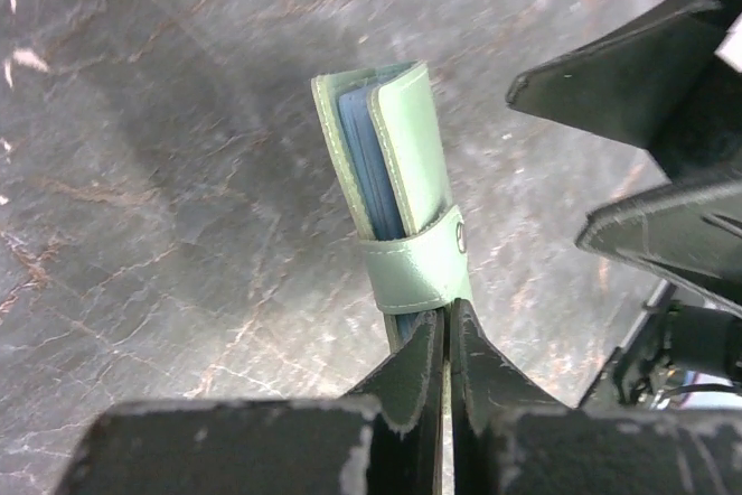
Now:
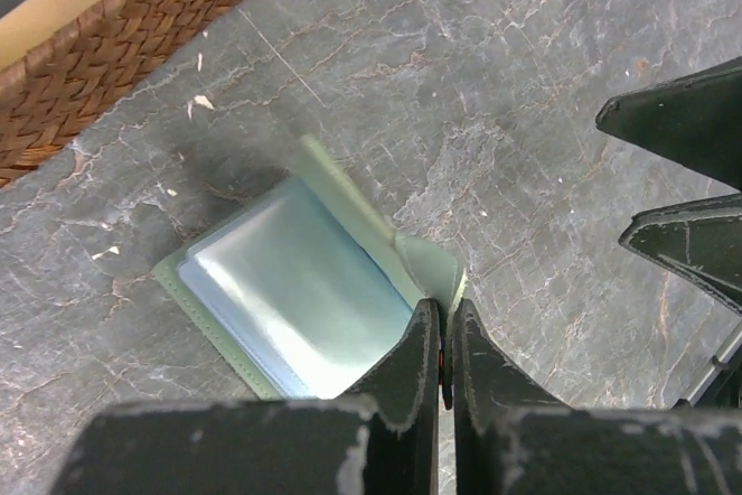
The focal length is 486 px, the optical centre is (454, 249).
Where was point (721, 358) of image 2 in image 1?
[650, 302]
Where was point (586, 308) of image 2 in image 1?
[533, 274]
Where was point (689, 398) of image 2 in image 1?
[623, 345]
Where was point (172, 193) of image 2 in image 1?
[1, 200]
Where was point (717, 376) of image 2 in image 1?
[648, 321]
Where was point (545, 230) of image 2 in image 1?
[491, 195]
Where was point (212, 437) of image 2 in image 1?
on the gripper
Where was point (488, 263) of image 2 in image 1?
hidden
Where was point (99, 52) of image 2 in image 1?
out of view
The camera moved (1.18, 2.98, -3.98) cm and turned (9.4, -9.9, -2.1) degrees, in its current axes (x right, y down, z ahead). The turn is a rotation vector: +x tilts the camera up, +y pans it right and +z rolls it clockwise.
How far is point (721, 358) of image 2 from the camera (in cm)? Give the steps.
Same point in image 1: (650, 302)
Lens distortion: small
With the camera's turn undone = (650, 302) rotated by (-9.4, 9.9, 2.1) degrees = (762, 404)
Shift in y = 404 − 358 = 46 px
Pixels from centre = 404 − 249 = 155 px
Depth = (focal length × move down − pixels from centre × move ahead) ÷ shift = (486 × 2.98 − 155 × (-3.98)) ÷ 46 = (1448.28 − (-616.9)) ÷ 46 = 2065.18 ÷ 46 = 44.9 cm
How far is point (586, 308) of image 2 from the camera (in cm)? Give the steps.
Same point in image 1: (533, 274)
Lens distortion: small
With the camera's turn undone = (533, 274) rotated by (-9.4, 9.9, 2.1) degrees = (623, 363)
Shift in y = 363 − 308 = 55 px
Pixels from centre = 363 − 249 = 114 px
Depth = (focal length × move down − pixels from centre × move ahead) ÷ shift = (486 × 2.98 − 114 × (-3.98)) ÷ 55 = (1448.28 − (-453.72)) ÷ 55 = 1902 ÷ 55 = 34.6 cm
